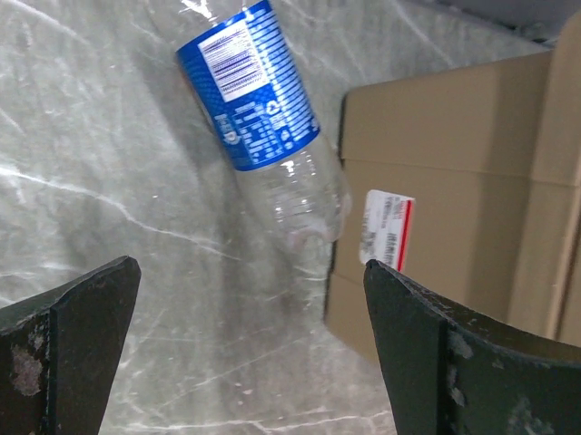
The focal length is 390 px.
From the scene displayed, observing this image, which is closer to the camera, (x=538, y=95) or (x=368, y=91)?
(x=538, y=95)

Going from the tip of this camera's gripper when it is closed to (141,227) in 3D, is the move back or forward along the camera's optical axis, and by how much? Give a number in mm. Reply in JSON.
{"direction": "forward", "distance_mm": 85}

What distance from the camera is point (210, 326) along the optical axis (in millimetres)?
274

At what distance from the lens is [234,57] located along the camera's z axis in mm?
191

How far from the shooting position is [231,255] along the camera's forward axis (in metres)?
0.274

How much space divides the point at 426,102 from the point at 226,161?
12.9 cm

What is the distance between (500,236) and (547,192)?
0.035 meters

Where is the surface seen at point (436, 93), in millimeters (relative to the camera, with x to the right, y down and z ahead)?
(84, -71, 231)

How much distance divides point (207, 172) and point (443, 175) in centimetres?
14.4

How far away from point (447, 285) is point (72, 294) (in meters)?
0.200

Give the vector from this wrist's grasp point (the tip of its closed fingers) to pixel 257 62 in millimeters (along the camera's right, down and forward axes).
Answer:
(-1, -96, 46)

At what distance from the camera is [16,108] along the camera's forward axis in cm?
18.6

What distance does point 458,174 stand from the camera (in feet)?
0.730

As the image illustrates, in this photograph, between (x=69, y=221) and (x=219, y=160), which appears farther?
(x=219, y=160)

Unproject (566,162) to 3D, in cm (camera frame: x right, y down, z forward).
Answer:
(11.4, -2.3, 16.9)

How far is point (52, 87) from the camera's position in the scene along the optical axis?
0.634 ft

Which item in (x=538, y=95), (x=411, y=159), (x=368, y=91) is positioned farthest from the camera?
(x=368, y=91)

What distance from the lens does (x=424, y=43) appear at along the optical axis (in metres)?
0.348

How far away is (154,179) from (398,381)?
179mm

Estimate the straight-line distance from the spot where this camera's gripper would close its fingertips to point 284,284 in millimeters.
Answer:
163

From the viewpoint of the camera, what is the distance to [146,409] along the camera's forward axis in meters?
0.256

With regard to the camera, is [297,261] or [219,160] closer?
[219,160]

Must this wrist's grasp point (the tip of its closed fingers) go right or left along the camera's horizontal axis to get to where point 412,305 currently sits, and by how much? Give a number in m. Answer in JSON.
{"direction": "right", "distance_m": 0.047}

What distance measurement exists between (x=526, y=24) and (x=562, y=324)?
446mm

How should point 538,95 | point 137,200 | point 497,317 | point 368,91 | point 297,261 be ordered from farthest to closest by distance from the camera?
point 297,261
point 368,91
point 137,200
point 497,317
point 538,95

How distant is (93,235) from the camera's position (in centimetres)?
21.7

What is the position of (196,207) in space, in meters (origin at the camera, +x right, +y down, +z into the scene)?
(-0.061, -0.007, 0.252)
